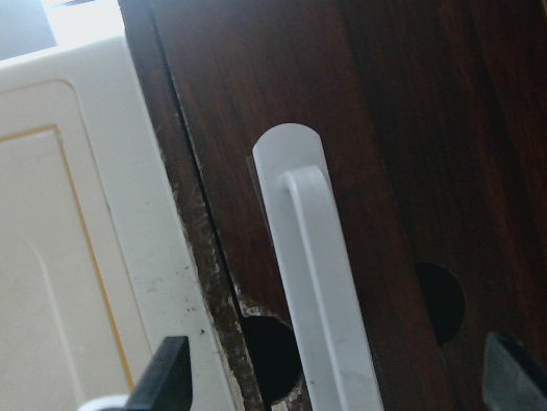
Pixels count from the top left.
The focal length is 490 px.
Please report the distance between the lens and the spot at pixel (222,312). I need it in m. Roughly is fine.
roughly 0.21 meters
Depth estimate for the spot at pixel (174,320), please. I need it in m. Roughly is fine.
roughly 0.21 meters
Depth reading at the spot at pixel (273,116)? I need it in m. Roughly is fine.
roughly 0.21 meters
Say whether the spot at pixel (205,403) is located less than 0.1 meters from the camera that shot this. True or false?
false
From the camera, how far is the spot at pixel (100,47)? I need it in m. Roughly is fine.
roughly 0.22 meters
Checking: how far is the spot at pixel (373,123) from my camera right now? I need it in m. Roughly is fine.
roughly 0.22 meters
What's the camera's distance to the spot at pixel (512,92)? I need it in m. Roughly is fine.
roughly 0.22 meters
